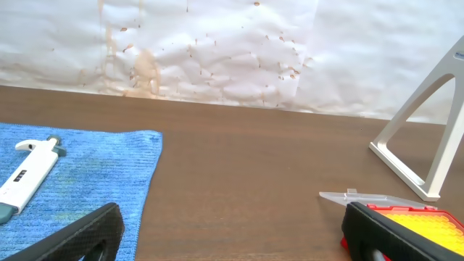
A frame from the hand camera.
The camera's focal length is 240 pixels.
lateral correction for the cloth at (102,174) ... left
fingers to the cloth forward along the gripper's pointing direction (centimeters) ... 19.8
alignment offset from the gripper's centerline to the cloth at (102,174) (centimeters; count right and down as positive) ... [-19.8, 13.8]
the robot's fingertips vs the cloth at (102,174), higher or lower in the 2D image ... lower
